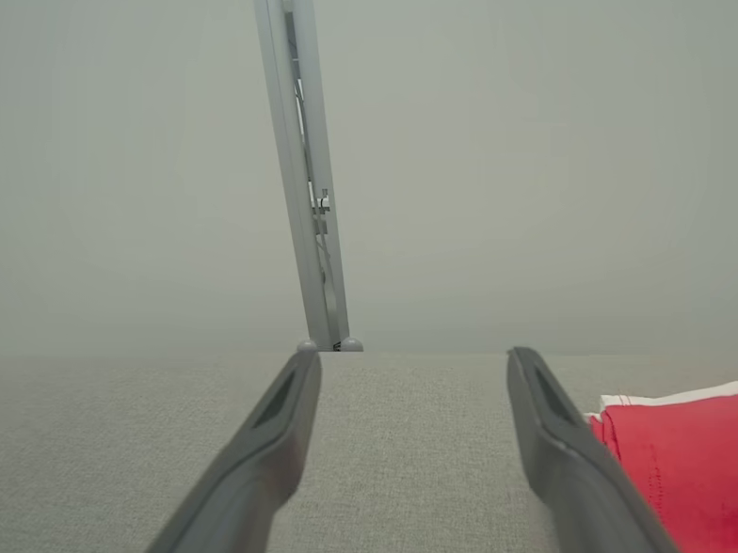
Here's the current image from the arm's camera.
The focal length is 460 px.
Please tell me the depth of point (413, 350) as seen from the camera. 32.1 in
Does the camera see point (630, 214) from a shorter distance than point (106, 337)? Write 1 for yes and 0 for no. 1
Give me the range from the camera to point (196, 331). 34.6 in
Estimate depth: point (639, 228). 26.2 in
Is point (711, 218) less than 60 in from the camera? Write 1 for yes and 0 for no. 1
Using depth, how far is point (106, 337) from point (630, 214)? 37.1 in
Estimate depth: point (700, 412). 9.5 in
